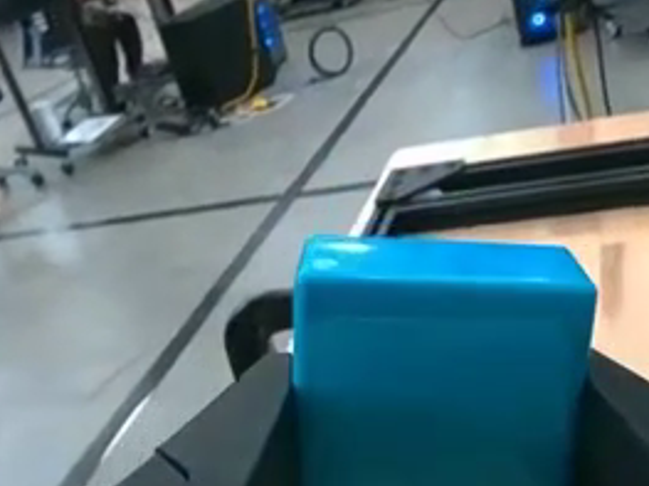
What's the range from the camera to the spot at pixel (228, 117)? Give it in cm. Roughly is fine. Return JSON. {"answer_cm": 428}
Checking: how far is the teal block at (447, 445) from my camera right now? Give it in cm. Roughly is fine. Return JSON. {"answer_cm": 9}
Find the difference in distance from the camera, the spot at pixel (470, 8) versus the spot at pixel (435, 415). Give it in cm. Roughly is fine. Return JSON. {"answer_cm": 492}
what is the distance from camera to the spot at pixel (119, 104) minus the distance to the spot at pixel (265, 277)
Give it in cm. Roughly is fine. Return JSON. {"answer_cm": 188}
